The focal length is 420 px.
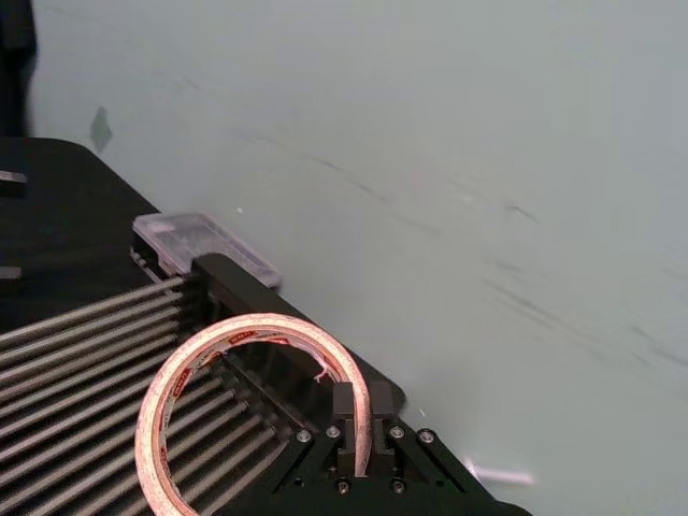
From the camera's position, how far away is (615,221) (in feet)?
0.872

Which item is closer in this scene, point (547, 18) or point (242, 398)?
point (547, 18)

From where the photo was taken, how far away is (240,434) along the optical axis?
0.319 metres

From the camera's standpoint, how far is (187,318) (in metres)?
0.383

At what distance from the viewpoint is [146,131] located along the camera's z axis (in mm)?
600

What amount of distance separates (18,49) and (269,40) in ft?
2.199

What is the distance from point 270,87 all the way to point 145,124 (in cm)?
26.6

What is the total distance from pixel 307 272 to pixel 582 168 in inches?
10.74

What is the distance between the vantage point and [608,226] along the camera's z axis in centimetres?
26.9

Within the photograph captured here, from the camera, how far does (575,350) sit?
0.973 ft

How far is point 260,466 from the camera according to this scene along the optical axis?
0.998 feet

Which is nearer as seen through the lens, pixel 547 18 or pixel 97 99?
pixel 547 18

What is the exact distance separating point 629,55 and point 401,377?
30.0 centimetres

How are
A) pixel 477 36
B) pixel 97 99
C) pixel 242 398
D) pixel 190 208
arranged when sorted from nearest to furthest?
pixel 477 36, pixel 242 398, pixel 190 208, pixel 97 99

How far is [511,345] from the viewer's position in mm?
326

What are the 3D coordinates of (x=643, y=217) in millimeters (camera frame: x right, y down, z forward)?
(181, -29, 256)

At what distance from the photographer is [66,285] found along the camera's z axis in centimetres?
42.3

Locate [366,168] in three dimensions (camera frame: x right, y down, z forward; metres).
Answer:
(0.017, -0.086, 0.378)

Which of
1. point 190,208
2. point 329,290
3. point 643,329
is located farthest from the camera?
point 190,208

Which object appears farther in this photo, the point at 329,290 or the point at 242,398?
the point at 329,290

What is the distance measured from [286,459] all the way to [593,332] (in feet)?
0.783

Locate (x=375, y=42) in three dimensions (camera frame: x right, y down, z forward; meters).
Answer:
(0.024, -0.183, 0.347)

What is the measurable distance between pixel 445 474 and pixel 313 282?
320 millimetres
